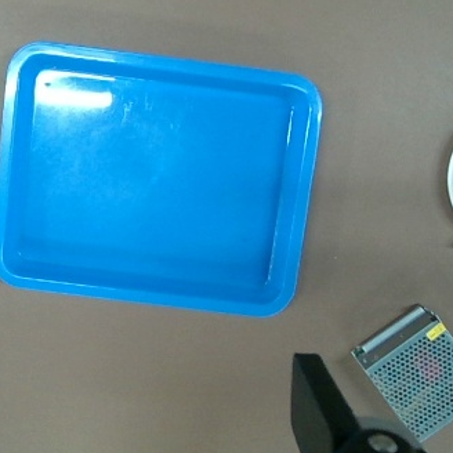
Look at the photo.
Q1. Please estimate the fingertips' distance from the blue plastic tray @ <155, 174>. Use cm.
A1. 43.9 cm.

